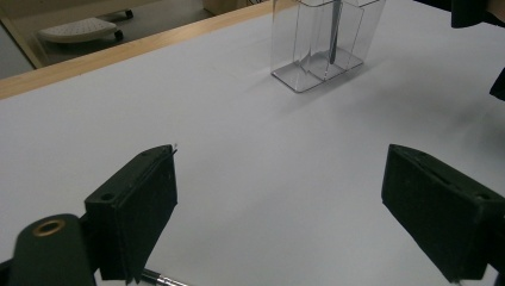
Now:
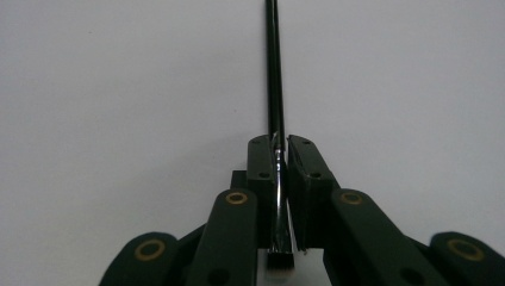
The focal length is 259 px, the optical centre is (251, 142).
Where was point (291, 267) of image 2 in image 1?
out of view
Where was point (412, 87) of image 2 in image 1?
[249, 209]
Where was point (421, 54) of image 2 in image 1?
[253, 184]
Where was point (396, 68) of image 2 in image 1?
[238, 199]
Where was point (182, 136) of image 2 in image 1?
out of view
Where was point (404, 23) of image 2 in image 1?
[242, 165]
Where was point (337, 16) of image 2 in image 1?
[200, 171]
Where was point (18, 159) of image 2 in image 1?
out of view
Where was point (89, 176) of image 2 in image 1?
out of view
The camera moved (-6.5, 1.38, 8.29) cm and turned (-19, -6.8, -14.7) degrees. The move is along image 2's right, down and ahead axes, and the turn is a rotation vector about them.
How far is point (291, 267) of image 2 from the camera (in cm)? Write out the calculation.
In image 1: out of view, so can't triangulate
Depth by eye ≈ 8.6 cm
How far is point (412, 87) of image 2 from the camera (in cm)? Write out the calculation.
In image 1: (249, 209)
Lens distortion: small
Without the rotation = (249, 209) rotated by (19, 6.8, 14.7) degrees = (274, 124)
Parallax in x = 274 − 412 = -138 px
Pixels from centre = 274 − 251 = 23 px
Depth = (focal length × move right − pixels from centre × move ahead) ÷ parallax = (259 × (-6.5) − 23 × 8.29) ÷ (-138) = (-1683.5 − 190.67) ÷ (-138) = -1874.17 ÷ (-138) = 13.6 cm
